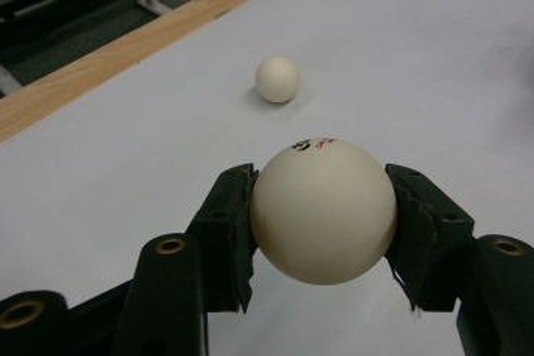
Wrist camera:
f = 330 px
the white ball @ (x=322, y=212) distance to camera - 68 millimeters
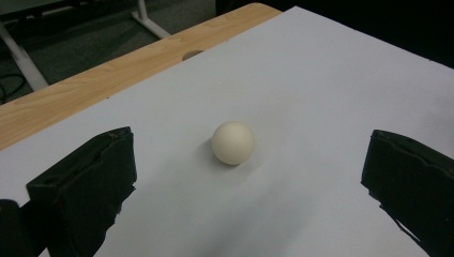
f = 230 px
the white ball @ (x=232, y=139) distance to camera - 201 millimeters
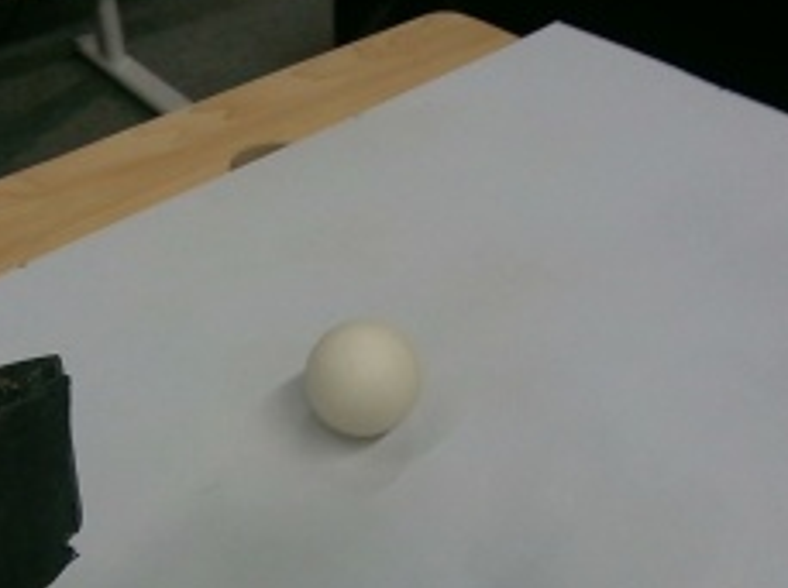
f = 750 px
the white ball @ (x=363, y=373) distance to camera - 244 millimeters
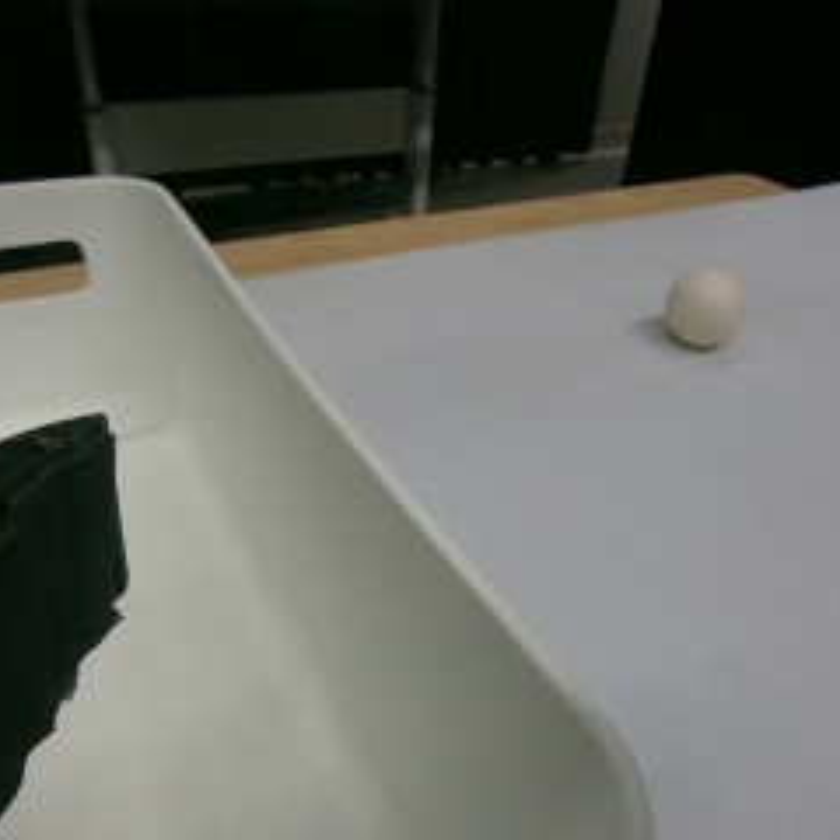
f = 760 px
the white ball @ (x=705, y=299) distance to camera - 385 millimeters
